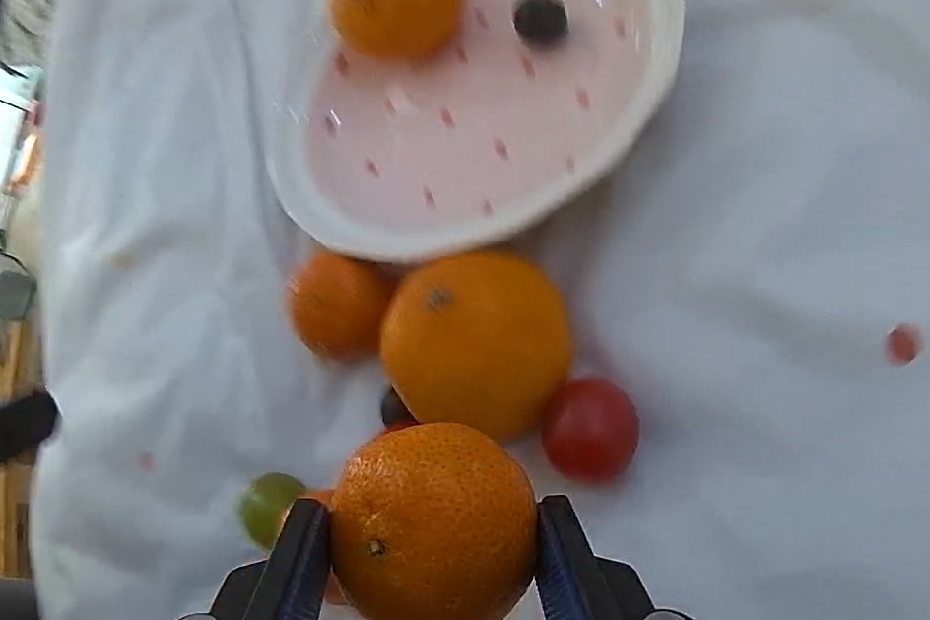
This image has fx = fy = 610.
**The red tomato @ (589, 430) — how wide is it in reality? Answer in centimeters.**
2.9 cm.

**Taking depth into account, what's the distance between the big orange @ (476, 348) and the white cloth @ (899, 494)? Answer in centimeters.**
13.1 cm.

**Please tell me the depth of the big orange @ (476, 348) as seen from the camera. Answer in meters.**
0.178 m.

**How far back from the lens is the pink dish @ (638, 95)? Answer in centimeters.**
18.9 cm.

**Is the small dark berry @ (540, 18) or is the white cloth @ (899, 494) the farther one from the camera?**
The small dark berry.

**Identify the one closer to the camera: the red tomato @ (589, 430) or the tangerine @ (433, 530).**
The tangerine.

